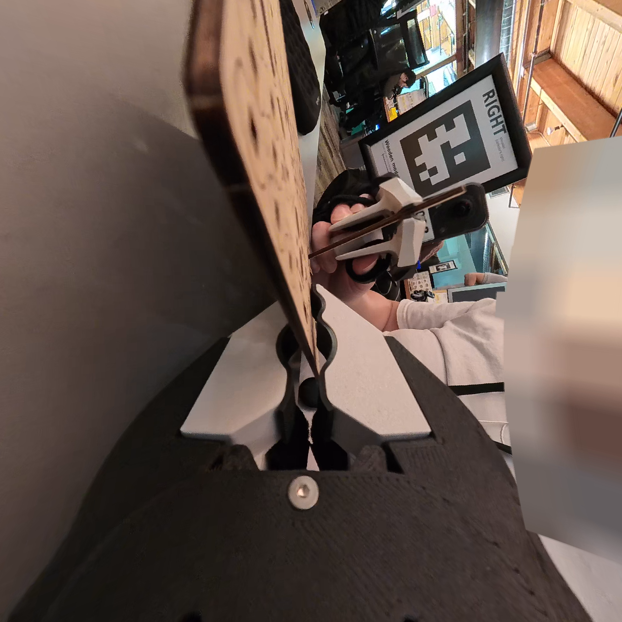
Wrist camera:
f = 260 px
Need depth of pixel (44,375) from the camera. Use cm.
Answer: approx. 6.3 cm
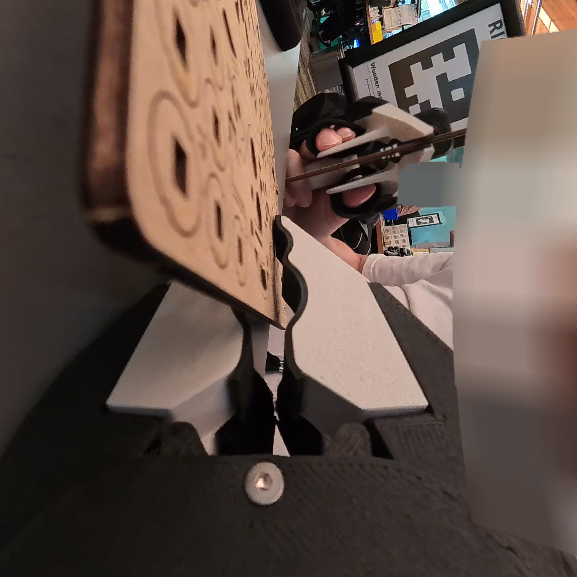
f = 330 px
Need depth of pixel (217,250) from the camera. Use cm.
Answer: approx. 5.5 cm
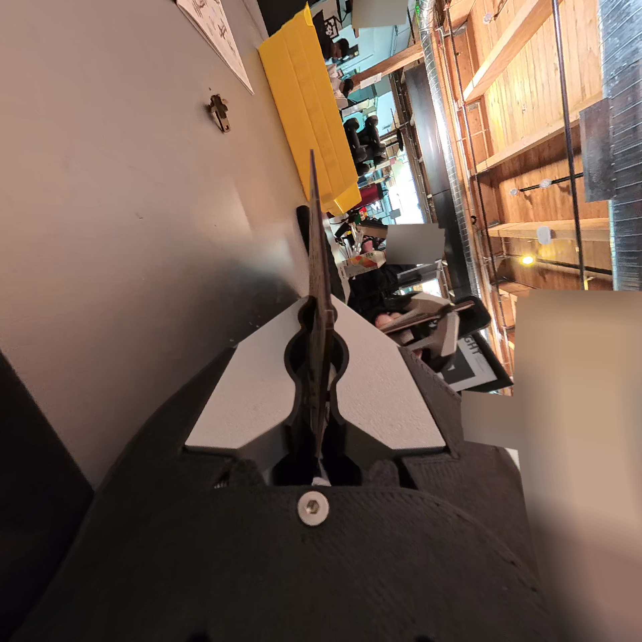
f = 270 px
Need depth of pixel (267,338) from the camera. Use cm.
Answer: approx. 10.0 cm
